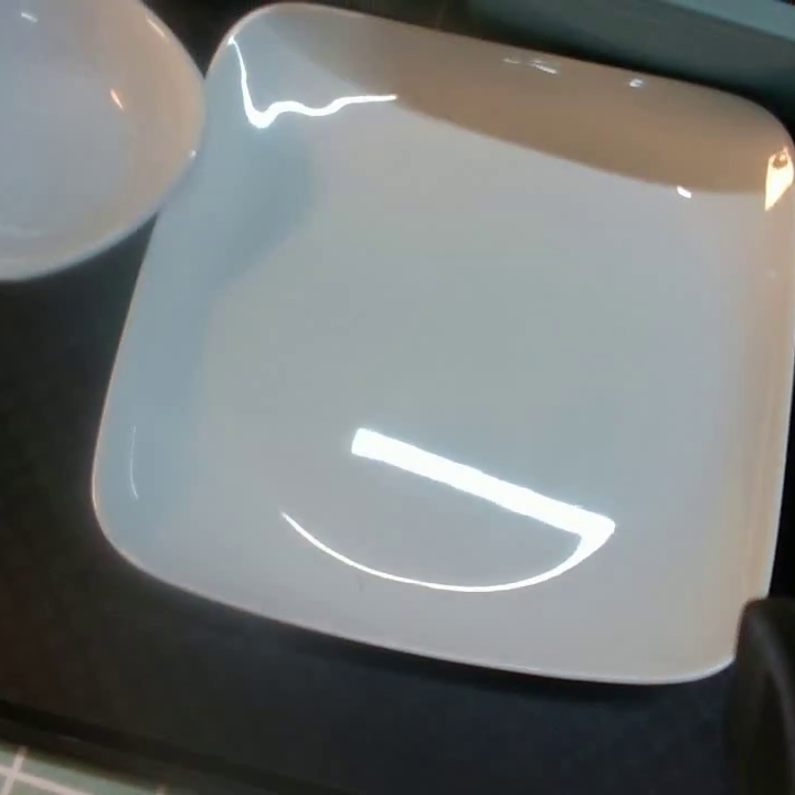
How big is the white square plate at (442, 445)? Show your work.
Actual span ≈ 24.6 cm
Edge pixels: (139, 281), (788, 418)
Span in pixels = √((788 - 139)² + (418 - 281)²) = 663 px
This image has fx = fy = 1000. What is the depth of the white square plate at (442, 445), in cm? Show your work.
Depth = focal length · actual span / span in pixels = 1000 · 24.6 / 663 = 37.1 cm
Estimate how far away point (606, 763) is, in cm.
34.4
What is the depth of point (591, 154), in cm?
41.1
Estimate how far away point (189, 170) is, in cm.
37.5
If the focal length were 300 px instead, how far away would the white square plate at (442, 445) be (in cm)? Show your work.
Depth = focal length · actual span / span in pixels = 300 · 24.6 / 663 = 11.1 cm
